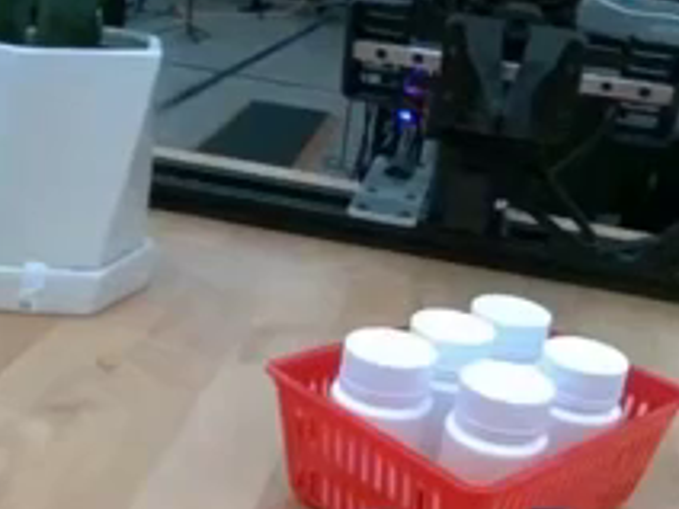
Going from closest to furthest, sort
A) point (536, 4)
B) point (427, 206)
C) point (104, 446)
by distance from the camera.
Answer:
point (104, 446), point (536, 4), point (427, 206)

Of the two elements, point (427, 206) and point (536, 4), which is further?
point (427, 206)

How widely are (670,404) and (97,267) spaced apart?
31.2cm

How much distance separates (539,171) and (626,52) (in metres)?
0.20

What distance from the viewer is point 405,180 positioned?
83.6cm

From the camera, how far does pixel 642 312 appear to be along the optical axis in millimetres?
703

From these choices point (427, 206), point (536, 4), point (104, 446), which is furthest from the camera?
point (427, 206)

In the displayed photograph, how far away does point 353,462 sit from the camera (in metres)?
0.38

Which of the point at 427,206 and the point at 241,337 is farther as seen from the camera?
the point at 427,206

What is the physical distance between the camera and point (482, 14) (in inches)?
21.93

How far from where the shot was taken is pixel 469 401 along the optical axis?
37.7 centimetres

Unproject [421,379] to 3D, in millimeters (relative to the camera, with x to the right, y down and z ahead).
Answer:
(31, 47, 387)

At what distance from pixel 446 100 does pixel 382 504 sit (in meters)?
0.26

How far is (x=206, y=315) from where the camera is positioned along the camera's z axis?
1.943 ft

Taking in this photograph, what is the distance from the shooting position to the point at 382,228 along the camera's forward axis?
0.75 metres

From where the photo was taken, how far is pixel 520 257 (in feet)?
2.43

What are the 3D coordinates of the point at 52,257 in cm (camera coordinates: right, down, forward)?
(-15.2, 0.3, 55.7)

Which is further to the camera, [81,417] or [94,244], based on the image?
[94,244]

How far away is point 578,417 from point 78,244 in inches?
11.38

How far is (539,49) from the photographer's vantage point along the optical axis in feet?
1.78

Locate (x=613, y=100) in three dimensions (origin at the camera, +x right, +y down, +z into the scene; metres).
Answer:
(0.149, -0.083, 0.572)

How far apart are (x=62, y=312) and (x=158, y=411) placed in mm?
120

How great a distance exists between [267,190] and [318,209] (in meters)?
0.06
